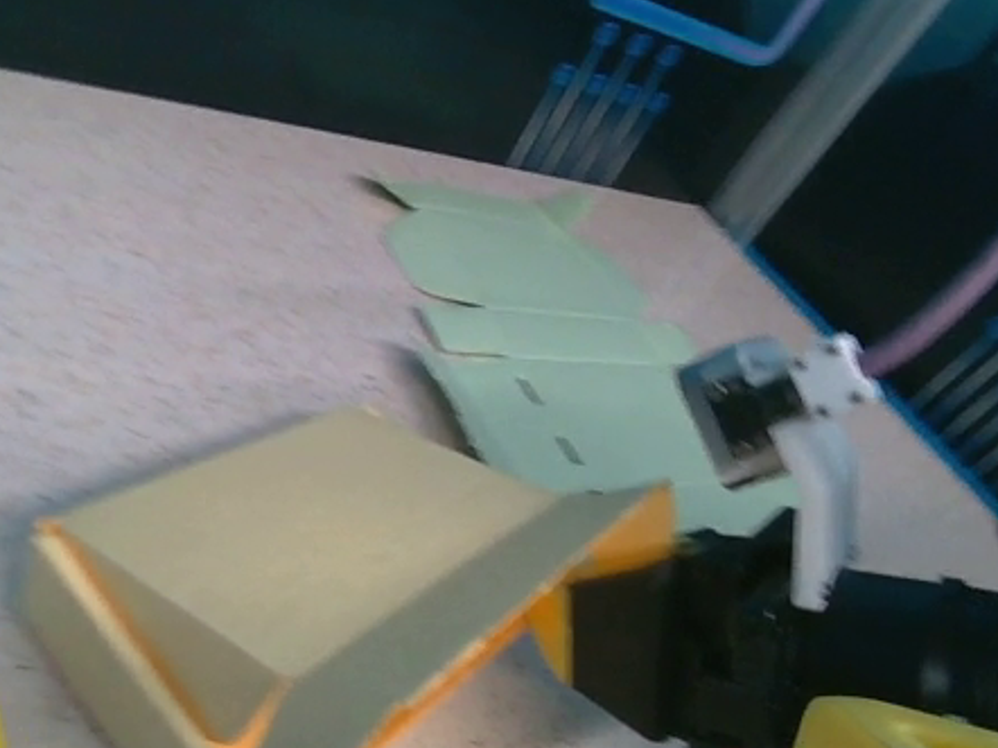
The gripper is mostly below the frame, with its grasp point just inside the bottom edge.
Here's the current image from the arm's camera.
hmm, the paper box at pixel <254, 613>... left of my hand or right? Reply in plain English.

To bring the tool in line with the paper box at pixel <254, 613>, nudge it left.

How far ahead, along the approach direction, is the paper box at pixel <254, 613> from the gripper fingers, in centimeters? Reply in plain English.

The forward offset of the paper box at pixel <254, 613> from the gripper's fingertips along the approach axis is 12.2 centimeters.

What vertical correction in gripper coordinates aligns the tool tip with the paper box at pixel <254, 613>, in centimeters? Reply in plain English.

The up/down move of the end effector in its own frame that lines it up with the paper box at pixel <254, 613> is 8.5 centimeters down.

